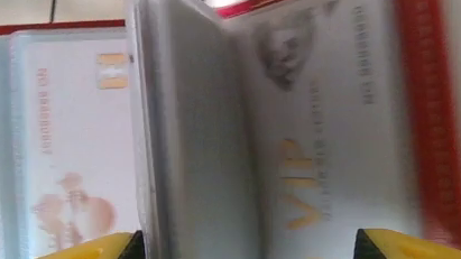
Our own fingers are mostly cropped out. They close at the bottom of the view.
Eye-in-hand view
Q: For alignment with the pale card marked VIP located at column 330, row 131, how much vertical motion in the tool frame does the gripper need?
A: 8 millimeters up
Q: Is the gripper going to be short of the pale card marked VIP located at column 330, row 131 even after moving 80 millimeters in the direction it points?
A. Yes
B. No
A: B
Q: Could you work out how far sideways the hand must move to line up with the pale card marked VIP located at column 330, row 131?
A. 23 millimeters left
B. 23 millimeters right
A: B
